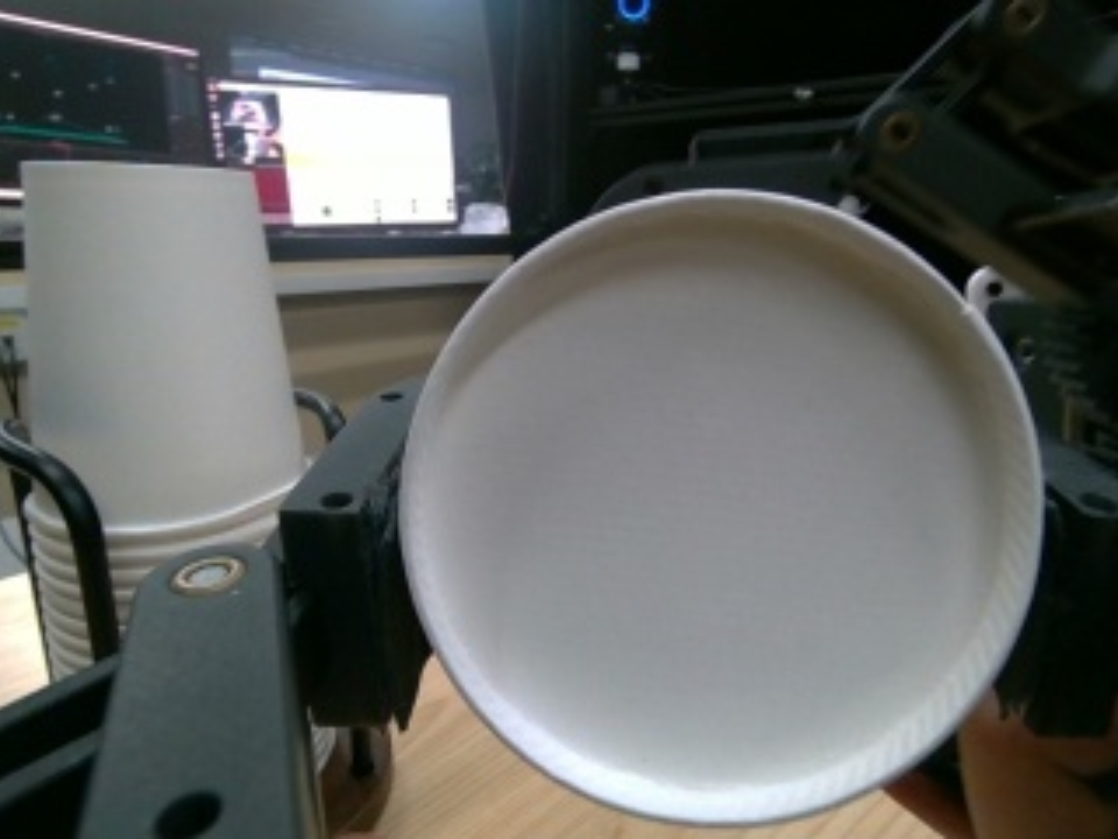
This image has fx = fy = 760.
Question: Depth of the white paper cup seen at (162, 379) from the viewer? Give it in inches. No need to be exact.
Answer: 7in.

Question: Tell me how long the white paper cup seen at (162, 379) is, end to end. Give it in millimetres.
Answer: around 88mm

